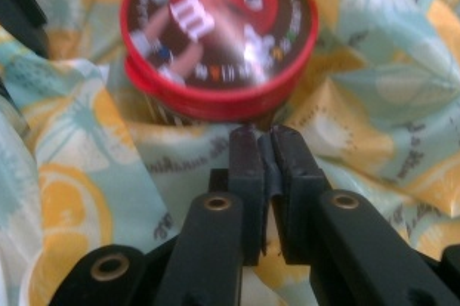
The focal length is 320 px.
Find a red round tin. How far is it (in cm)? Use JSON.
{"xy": [219, 22], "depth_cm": 10.0}
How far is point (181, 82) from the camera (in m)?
0.095
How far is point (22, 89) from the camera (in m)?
0.113
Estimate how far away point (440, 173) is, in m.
0.109
